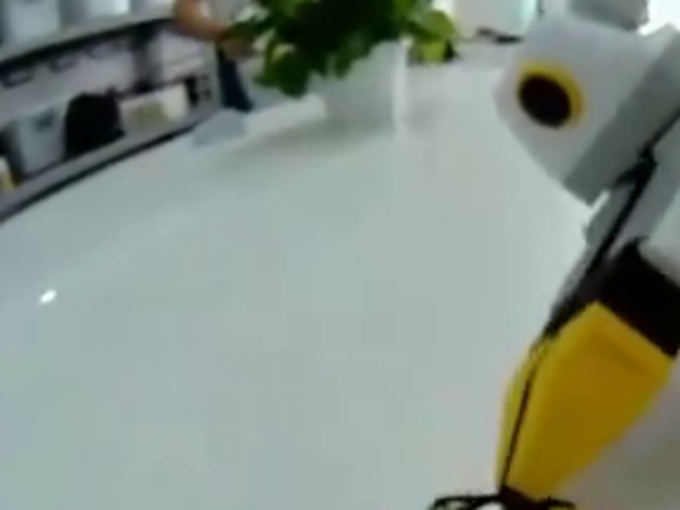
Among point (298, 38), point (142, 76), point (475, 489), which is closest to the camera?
point (475, 489)

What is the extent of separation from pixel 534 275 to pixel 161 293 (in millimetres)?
251

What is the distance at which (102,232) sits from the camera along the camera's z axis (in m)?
0.55

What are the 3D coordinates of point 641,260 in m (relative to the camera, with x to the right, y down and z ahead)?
(0.075, 0.001, 0.111)

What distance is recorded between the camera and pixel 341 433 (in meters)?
0.19

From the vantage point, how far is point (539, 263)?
273mm

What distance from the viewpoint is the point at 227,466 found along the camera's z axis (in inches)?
7.15

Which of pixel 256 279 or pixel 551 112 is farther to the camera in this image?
pixel 256 279

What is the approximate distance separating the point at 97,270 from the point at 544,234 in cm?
37.9

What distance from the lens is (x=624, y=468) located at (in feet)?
0.44

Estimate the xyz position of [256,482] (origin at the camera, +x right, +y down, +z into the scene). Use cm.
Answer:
(-3.5, 8.1, 17.1)

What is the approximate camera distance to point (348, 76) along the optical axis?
752 mm

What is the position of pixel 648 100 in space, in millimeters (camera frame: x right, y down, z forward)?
(101, -55, 142)

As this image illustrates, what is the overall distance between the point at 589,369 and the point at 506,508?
1.72 inches

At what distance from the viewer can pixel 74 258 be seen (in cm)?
48.3

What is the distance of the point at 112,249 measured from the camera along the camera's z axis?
478mm

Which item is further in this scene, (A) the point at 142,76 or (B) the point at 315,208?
(A) the point at 142,76

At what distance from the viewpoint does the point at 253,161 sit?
27.31 inches

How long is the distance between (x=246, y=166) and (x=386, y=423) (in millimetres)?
545

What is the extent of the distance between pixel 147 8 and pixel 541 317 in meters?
2.37

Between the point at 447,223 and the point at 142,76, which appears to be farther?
the point at 142,76

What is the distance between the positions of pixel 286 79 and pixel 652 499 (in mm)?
745

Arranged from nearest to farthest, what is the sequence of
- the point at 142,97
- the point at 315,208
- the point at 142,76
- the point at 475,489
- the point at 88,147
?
the point at 475,489
the point at 315,208
the point at 88,147
the point at 142,97
the point at 142,76
